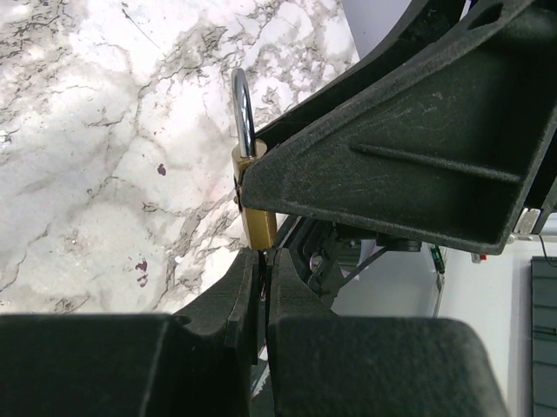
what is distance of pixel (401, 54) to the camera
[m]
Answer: 0.133
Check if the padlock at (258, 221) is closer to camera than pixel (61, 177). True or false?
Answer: true
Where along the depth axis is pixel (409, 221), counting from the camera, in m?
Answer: 0.108
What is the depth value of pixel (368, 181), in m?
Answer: 0.105
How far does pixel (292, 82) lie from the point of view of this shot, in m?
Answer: 0.433
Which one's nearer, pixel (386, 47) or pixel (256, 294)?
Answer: pixel (256, 294)
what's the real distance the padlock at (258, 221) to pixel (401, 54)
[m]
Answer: 0.088
